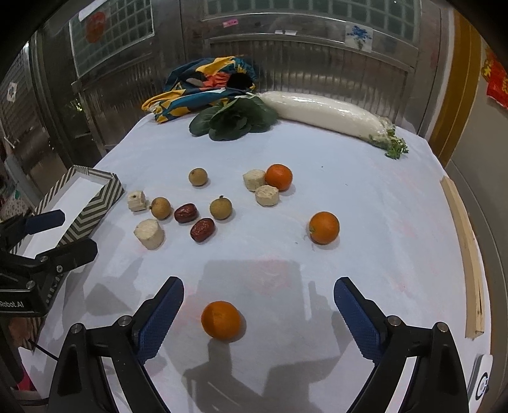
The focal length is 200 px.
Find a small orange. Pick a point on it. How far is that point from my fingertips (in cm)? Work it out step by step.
Where the fingertips would meet: pixel (257, 279), depth ≈ 12.9 cm
Small orange: pixel (279, 175), depth ≈ 22.5 cm
Ahead = object depth − fingertip depth = 22.5 − 12.9 = 9.6 cm
Right of the fingertips ≈ 2.7 cm
Down from the fingertips ≈ -9.6 cm
Total distance = √(ahead² + right² + down²) = √(9.6² + 2.7² + (-9.6)²) = 13.8 cm
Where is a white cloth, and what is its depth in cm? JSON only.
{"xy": [297, 359], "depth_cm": 13.2}
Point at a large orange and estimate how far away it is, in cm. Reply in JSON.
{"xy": [221, 320], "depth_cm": 13.2}
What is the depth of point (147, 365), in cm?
12.4
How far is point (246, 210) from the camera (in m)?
0.229
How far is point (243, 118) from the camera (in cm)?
34.3
